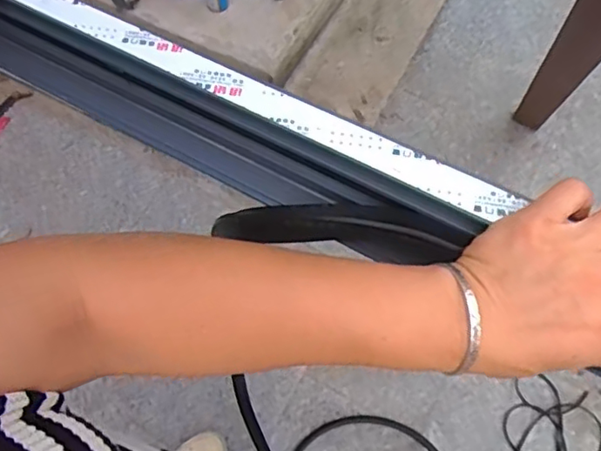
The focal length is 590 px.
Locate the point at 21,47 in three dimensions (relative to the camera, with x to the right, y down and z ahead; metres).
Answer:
(-0.259, -0.165, 0.510)

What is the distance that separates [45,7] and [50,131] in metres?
1.38

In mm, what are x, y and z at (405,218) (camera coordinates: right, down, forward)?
(67, -6, 390)

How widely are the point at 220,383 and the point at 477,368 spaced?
1.17 meters

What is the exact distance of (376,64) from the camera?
5.920ft

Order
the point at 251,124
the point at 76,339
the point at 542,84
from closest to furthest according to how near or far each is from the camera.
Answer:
the point at 76,339 → the point at 251,124 → the point at 542,84

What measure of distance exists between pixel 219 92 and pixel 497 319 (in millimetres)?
227

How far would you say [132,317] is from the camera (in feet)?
1.03

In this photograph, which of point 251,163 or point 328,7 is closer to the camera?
point 251,163

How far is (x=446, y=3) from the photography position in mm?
1946

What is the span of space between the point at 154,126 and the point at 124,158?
1225mm

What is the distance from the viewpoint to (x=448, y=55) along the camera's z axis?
6.043ft

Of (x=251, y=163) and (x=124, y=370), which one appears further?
(x=251, y=163)

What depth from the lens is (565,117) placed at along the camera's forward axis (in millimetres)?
1778

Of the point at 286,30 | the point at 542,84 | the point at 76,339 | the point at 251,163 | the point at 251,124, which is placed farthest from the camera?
the point at 286,30

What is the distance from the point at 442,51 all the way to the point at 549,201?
1633 mm

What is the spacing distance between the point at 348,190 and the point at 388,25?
161.1 centimetres

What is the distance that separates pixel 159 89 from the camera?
437 millimetres

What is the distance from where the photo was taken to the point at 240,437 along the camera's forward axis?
4.623ft

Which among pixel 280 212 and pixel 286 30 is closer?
pixel 280 212

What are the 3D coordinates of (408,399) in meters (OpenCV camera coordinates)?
(0.250, 0.403, 1.455)

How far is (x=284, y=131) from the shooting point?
1.289 feet

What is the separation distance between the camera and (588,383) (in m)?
1.49
